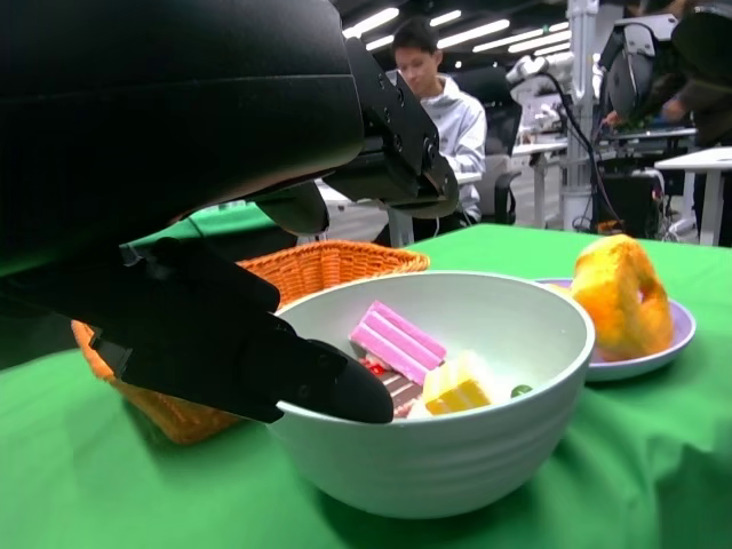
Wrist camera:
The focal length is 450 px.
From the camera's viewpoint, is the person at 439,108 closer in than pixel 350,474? No.
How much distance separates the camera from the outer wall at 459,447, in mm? It's roughly 183 mm from the lens.
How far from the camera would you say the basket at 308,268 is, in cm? Roughly 52.6 cm from the viewpoint.
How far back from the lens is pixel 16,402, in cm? Estimated at 41.5 cm.
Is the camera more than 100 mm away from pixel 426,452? Yes.
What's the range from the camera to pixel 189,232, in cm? About 98.3 cm from the camera.
